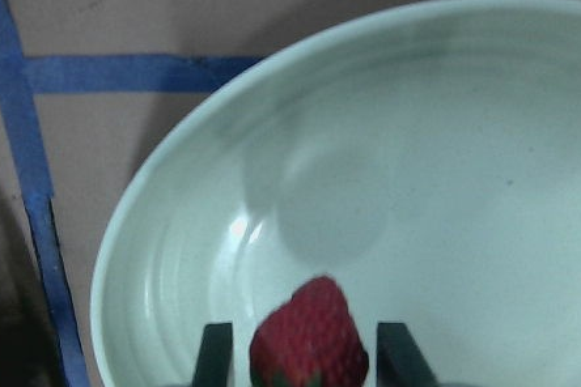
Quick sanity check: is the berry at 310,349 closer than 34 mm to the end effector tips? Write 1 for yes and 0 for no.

1

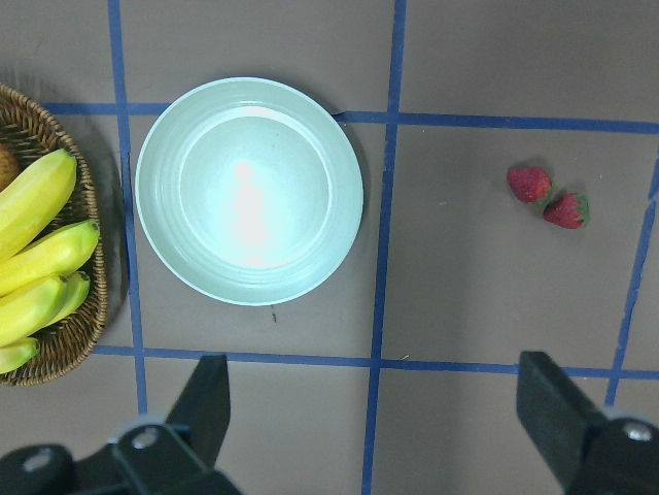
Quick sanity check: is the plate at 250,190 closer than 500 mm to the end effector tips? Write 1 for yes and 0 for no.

1

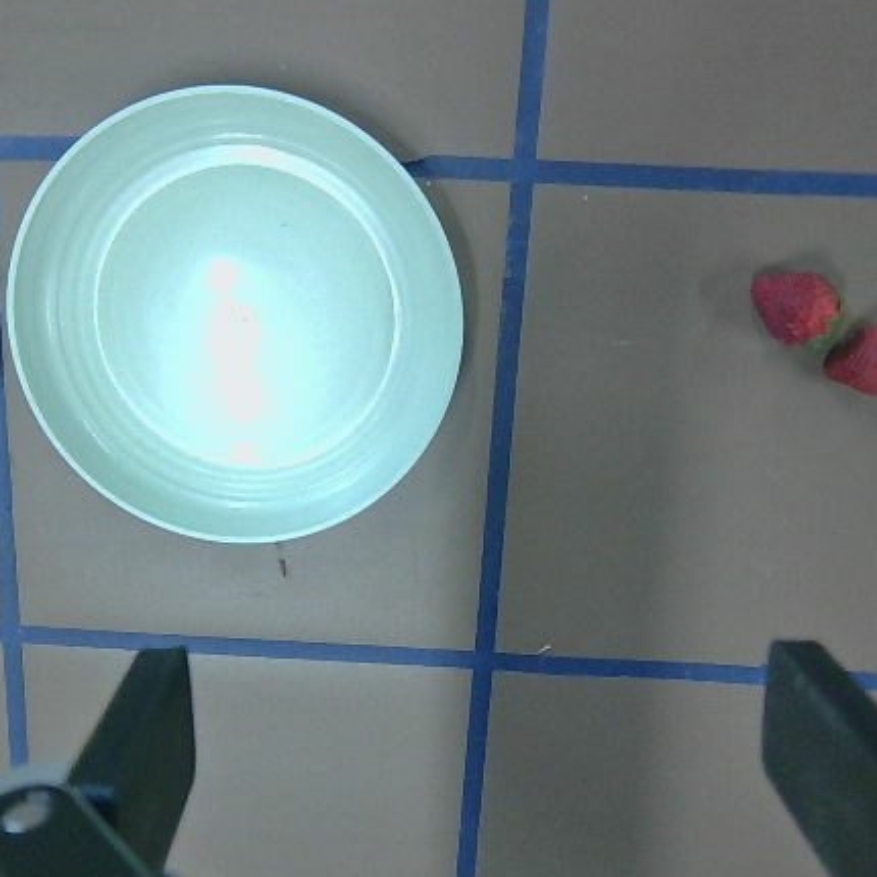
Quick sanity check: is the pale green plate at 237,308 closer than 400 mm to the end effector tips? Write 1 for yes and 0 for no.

1

